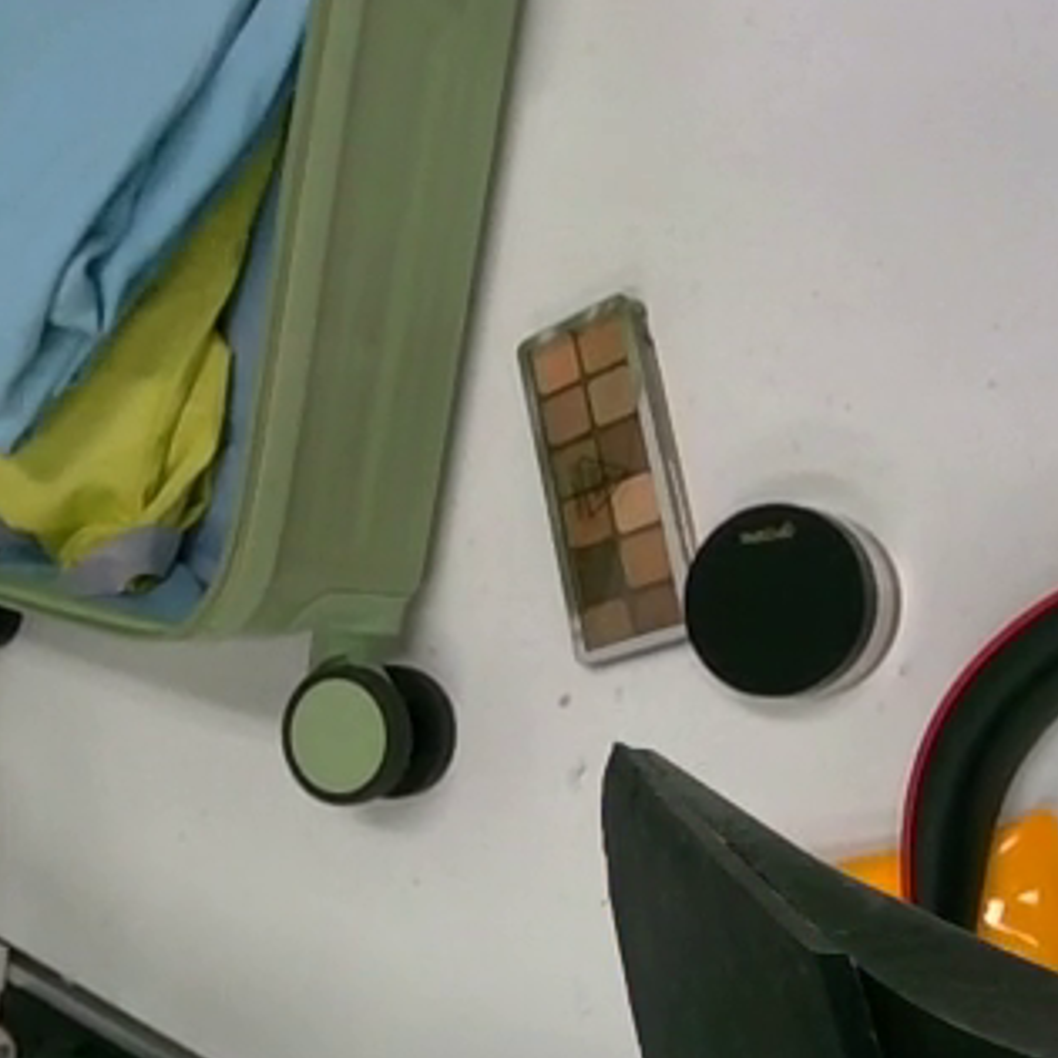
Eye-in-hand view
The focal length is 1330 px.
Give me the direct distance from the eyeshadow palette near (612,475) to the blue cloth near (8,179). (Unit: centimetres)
29.3 cm
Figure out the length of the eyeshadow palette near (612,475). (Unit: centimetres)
12.9 cm
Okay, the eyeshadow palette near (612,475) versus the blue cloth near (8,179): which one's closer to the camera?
the eyeshadow palette
